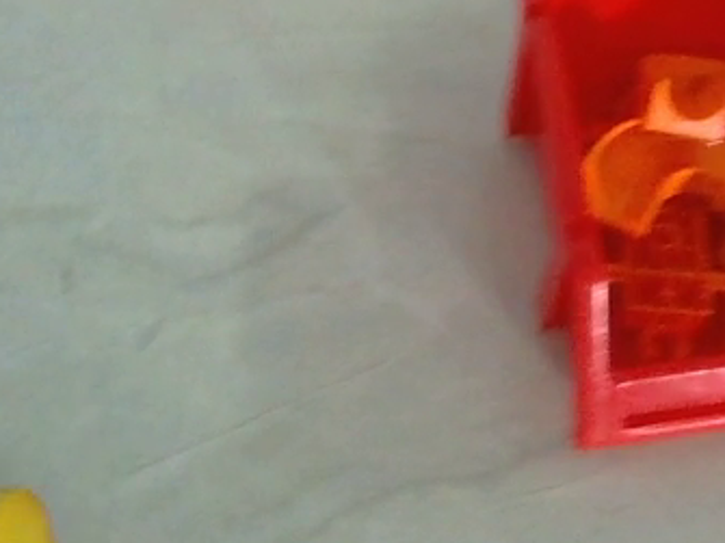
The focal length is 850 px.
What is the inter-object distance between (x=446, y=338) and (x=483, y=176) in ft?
0.25

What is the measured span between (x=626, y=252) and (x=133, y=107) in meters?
0.22

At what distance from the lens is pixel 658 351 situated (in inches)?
11.77

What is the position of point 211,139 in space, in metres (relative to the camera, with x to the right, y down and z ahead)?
(-0.064, -0.057, 0.373)

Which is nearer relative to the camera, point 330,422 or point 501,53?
point 330,422

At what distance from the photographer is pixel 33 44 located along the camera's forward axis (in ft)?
1.31

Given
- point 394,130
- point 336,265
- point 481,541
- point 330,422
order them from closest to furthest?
point 481,541
point 330,422
point 336,265
point 394,130

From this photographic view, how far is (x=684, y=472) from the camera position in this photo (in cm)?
30.1

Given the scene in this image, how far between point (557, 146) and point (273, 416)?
0.14m

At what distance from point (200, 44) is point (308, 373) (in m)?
0.17

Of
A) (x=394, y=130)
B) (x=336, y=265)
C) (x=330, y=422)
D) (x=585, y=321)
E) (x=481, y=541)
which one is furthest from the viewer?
(x=394, y=130)

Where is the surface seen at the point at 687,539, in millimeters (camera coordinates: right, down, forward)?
(113, 94, 291)

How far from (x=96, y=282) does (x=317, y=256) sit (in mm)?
86

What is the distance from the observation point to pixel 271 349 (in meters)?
0.33

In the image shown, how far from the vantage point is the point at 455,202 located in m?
0.35

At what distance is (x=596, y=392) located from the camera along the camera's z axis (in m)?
0.27

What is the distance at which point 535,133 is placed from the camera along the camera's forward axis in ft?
1.19

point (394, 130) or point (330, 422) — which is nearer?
point (330, 422)

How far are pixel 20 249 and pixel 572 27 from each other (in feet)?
0.78

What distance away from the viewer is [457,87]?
14.96 inches

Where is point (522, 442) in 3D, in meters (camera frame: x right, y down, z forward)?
(0.059, 0.062, 0.309)

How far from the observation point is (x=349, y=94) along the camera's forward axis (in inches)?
14.98

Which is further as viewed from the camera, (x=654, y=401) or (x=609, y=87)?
(x=609, y=87)
